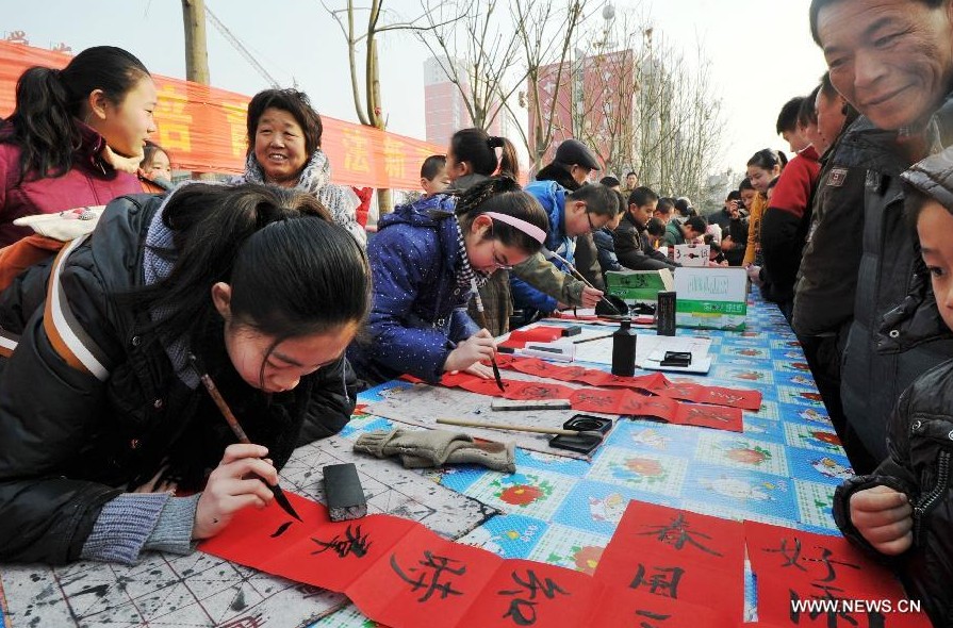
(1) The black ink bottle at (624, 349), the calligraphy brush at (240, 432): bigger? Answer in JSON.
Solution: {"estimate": "calligraphy brush"}
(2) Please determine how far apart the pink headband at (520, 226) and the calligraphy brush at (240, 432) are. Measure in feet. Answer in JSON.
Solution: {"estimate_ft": 2.7}
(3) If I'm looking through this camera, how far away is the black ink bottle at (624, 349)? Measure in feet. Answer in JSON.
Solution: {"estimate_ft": 5.0}
